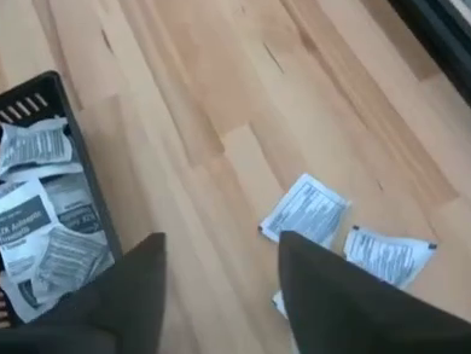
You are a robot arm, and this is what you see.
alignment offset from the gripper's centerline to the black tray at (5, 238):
125 mm left, 64 mm down.
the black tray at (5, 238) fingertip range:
184 mm.
